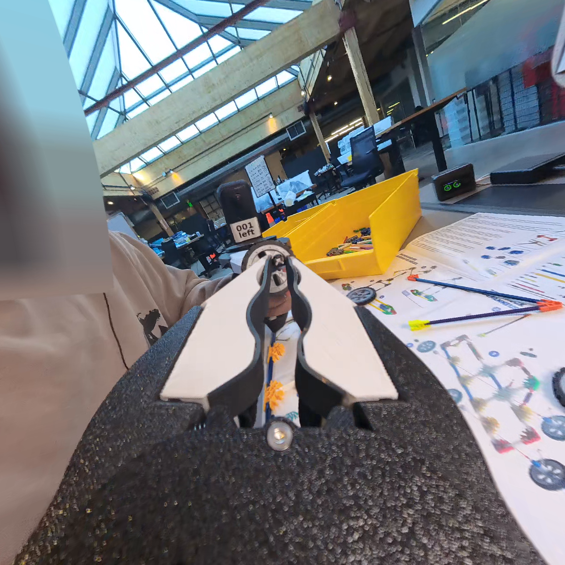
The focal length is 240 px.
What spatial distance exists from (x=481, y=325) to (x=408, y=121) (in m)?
3.415

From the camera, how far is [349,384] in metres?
0.066

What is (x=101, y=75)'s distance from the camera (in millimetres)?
4690

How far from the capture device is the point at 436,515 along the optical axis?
0.041 m

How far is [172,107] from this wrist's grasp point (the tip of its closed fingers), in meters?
5.839

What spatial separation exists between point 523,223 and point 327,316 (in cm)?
41.2

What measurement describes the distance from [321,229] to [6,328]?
0.543m

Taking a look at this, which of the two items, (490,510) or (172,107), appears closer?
(490,510)

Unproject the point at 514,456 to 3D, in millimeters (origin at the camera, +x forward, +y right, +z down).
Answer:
(138, 135, 101)

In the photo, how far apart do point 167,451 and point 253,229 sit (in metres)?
0.316

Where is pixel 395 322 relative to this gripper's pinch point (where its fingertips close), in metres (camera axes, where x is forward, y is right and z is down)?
(0.129, 0.134, 0.061)

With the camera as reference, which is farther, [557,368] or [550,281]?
[550,281]

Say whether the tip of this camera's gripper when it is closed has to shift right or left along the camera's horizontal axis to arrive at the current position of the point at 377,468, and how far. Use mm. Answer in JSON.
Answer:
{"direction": "right", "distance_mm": 19}

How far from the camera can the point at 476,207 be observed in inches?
17.76

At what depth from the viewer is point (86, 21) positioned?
13.460 feet

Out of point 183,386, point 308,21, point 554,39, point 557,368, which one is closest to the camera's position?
point 183,386

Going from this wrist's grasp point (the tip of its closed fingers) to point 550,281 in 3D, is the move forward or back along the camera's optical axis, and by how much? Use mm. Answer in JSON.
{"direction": "forward", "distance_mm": 79}

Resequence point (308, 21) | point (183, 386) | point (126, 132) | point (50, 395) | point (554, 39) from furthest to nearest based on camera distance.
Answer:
point (126, 132)
point (308, 21)
point (554, 39)
point (50, 395)
point (183, 386)

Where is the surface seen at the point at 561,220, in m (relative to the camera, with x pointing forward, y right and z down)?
(0.300, 0.353, -0.079)

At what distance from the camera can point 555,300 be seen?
0.694 ft

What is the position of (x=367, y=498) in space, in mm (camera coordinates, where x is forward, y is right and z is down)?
(43, 15, 39)

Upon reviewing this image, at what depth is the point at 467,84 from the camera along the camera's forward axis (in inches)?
165.13

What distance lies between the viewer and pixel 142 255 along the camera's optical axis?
0.406 m

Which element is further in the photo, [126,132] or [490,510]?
[126,132]

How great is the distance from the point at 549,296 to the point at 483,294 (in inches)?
1.87

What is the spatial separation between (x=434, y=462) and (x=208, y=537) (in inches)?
1.83

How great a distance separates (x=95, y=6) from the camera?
4034mm
